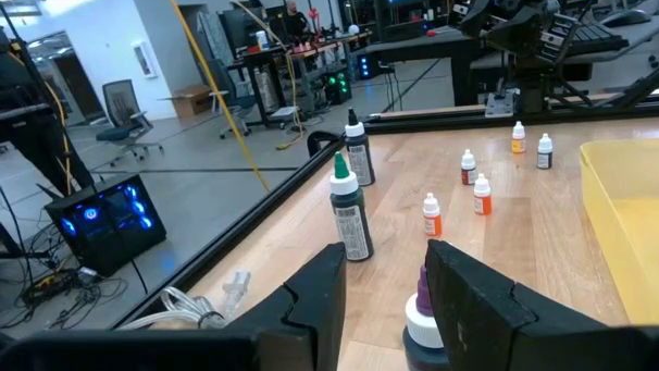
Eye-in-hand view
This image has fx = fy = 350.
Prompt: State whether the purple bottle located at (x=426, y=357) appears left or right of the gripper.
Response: Right

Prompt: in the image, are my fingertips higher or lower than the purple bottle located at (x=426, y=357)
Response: Higher

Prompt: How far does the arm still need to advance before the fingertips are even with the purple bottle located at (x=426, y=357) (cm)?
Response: Approx. 6.7 cm

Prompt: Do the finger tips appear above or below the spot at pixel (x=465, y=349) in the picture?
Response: Above

